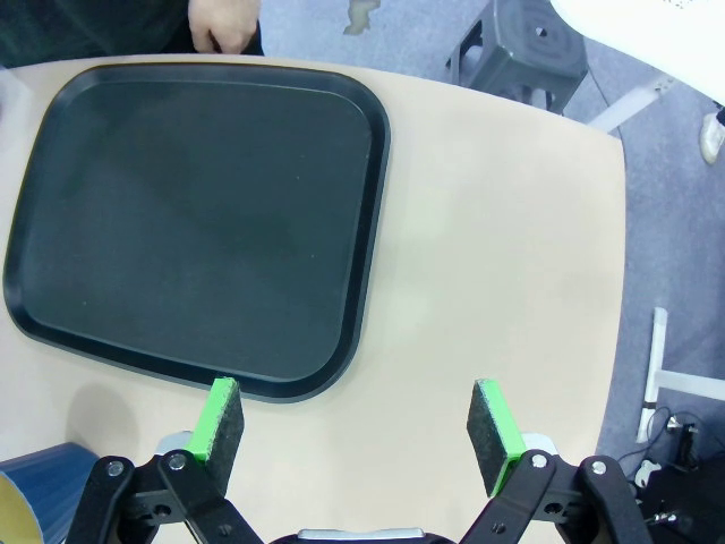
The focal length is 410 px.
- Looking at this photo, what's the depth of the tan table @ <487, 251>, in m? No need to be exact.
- Around 0.32 m.
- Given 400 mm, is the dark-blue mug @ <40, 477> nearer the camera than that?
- Yes.
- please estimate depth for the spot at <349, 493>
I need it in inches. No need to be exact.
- Around 12 in.
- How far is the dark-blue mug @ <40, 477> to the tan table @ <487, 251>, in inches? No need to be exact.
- Around 16 in.
